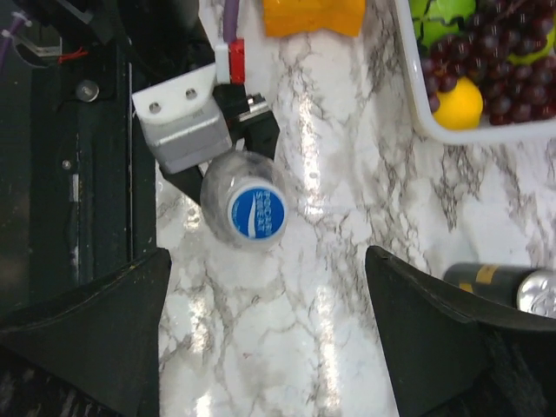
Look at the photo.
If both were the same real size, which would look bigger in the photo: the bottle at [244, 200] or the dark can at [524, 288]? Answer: The bottle
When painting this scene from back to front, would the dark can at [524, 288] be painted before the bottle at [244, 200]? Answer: Yes
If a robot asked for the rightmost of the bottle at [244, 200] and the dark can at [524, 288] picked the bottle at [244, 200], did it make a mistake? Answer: Yes
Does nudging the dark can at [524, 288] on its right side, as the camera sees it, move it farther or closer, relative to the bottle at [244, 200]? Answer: Closer
